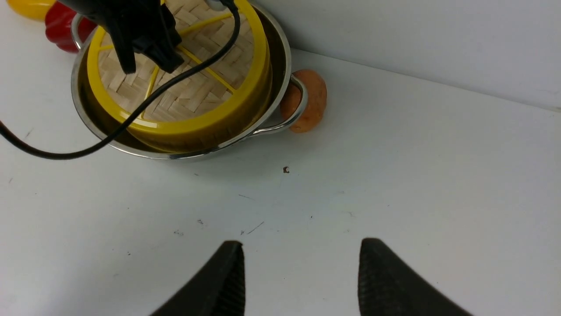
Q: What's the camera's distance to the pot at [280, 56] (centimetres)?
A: 52.4 centimetres
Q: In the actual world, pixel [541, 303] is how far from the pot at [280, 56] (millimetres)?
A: 427 millimetres
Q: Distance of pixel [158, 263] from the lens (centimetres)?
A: 47.3 centimetres
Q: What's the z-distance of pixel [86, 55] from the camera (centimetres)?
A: 51.1 centimetres
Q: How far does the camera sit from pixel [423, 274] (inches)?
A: 18.3 inches
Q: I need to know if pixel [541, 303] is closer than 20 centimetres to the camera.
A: No
